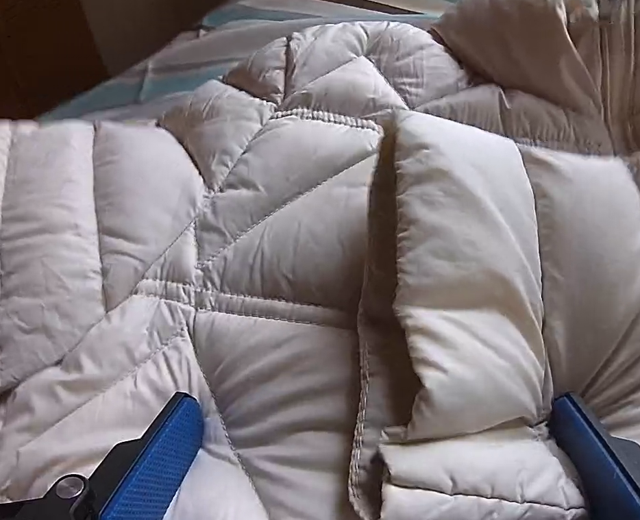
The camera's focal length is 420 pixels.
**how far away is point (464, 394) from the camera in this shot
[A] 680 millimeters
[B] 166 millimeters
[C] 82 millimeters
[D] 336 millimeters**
C

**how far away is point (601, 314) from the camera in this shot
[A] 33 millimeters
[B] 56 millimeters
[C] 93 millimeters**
C

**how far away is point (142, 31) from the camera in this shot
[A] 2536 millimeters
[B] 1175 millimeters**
B

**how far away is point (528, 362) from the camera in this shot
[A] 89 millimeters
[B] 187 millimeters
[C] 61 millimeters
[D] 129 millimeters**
A

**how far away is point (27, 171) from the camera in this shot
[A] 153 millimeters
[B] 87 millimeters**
A

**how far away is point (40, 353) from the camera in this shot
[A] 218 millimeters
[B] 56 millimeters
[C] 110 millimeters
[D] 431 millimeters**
C

